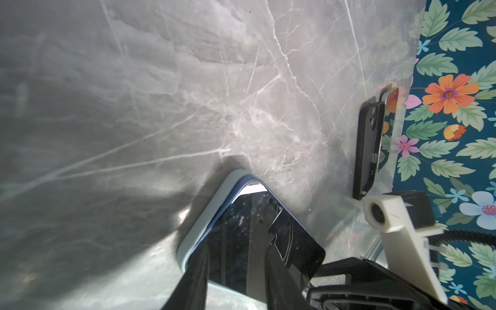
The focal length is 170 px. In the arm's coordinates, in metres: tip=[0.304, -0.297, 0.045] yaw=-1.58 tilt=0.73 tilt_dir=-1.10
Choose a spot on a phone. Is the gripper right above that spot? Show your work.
Phone: pixel (252, 223)
Going straight down, the gripper lands at: (219, 241)
Offset right in the image ≈ 0.025 m
Offset up in the image ≈ 0.004 m
Image right, in the arm's axes = (cos(yaw), sin(yaw)) = (cos(-1.58), sin(-1.58)) = (-0.009, -1.000)
Image up, in the arm's axes = (-sin(yaw), cos(yaw)) = (1.000, -0.009)
Move = offset right × image right + offset up × image up = 0.025 × (-0.009, -1.000) + 0.004 × (1.000, -0.009) = (0.004, -0.025) m
Target = tip + move = (0.304, -0.297) + (0.004, -0.025) = (0.308, -0.322) m
Length of the move = √(0.004² + (-0.025)²) = 0.025 m
Lined up (within 0.02 m)? 0.025 ≥ 0.02, so no
